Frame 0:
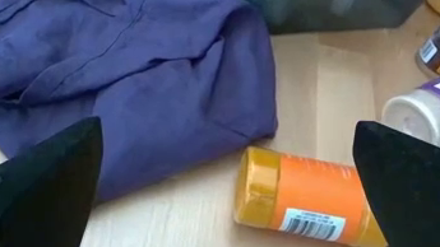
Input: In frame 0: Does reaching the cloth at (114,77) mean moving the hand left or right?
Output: left
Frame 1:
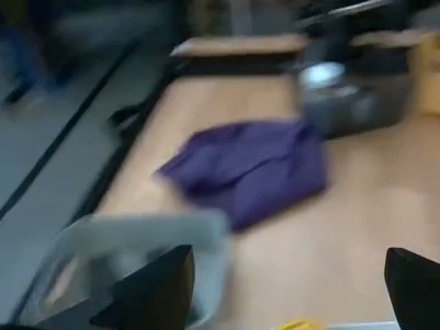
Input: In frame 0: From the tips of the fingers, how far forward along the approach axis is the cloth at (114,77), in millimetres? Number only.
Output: 191
